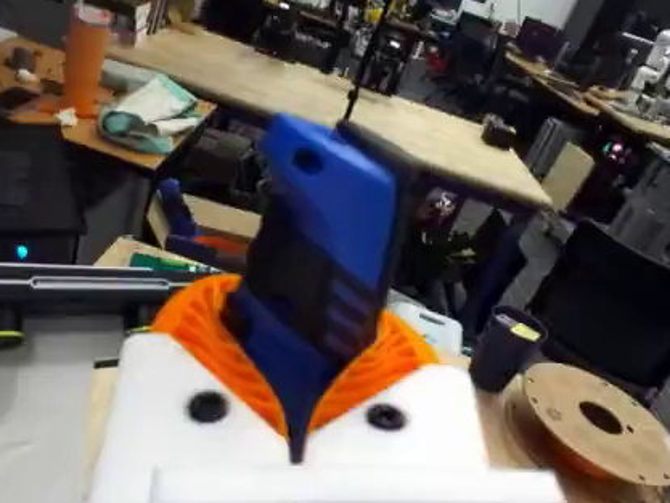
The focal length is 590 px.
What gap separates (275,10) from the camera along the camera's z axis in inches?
123.84

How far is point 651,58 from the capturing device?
15.582ft

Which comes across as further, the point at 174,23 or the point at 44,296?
the point at 174,23

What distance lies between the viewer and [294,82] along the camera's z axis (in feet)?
8.96

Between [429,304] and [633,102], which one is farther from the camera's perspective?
[633,102]

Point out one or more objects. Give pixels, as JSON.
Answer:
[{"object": "screwdriver", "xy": [318, 277]}]

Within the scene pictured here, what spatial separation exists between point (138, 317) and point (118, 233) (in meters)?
1.47

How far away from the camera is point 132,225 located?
1.66 metres

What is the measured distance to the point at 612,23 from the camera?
5.57 meters

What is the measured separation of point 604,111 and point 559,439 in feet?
14.37

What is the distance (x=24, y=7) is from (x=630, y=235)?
12.023 feet

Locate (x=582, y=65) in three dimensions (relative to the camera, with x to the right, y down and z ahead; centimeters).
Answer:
(218.9, -166.5, 547.7)

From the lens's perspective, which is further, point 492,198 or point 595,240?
point 492,198

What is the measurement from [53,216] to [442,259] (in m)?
2.13

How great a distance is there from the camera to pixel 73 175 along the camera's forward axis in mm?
925

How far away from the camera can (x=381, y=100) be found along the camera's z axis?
2.97 m

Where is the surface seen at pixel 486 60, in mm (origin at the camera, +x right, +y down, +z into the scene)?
(1385, -1775, 5610)

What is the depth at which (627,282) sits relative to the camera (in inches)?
69.84
